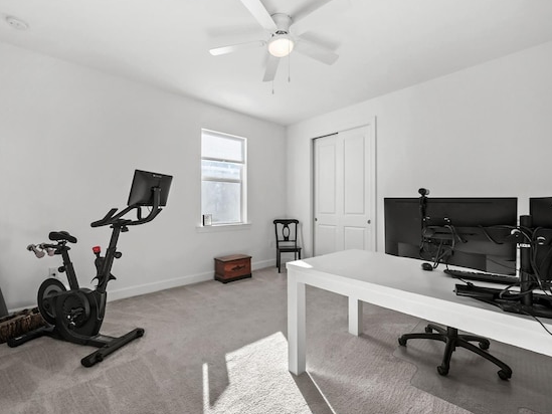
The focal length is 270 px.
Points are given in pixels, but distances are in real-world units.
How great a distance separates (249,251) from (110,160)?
261 cm

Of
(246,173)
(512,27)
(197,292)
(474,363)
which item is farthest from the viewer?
(246,173)

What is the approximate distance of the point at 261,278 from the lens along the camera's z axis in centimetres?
433

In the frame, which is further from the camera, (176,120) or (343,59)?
(176,120)

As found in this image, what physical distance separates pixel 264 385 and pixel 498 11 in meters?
3.42

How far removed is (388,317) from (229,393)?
1.88m

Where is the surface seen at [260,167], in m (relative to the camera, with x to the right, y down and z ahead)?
(-0.29, -0.74, 5.08)

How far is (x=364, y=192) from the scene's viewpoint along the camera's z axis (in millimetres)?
4383

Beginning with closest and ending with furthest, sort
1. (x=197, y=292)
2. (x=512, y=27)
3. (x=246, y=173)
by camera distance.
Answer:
(x=512, y=27)
(x=197, y=292)
(x=246, y=173)

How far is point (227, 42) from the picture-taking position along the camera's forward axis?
8.64 feet

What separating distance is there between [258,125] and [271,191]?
1258mm

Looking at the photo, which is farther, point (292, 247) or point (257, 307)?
point (292, 247)

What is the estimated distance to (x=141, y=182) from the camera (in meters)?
2.10

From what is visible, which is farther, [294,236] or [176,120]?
[294,236]

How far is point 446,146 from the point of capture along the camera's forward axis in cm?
352

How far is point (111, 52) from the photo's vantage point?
2809 millimetres

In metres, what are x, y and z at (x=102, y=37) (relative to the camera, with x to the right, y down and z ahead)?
(-1.67, -1.62, 2.55)

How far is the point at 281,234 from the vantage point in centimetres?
539

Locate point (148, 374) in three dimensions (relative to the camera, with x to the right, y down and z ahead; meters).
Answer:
(-0.87, 1.14, 1.83)

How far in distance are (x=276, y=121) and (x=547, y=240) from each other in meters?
4.60

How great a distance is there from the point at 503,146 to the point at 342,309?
2.54m

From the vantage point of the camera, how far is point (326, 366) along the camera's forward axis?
77.2 inches

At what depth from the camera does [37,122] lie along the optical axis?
279 cm
